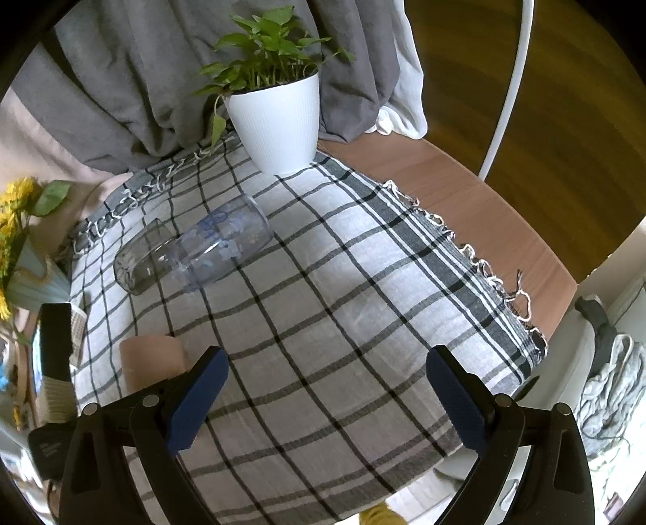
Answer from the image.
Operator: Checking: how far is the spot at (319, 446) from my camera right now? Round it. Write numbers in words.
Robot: Seven inches.
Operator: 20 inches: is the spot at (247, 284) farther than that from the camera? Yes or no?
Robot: No.
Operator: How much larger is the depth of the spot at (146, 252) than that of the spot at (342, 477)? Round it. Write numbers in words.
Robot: Three inches.
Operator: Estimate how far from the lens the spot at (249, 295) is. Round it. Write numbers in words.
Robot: Eleven inches.
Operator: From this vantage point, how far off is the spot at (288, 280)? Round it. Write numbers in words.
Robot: Eleven inches.
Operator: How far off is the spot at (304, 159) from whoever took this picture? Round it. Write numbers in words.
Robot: Fourteen inches.
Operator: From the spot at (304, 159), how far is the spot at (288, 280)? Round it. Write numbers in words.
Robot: Eight inches.
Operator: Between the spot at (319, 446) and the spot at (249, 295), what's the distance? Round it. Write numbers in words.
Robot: Seven inches.
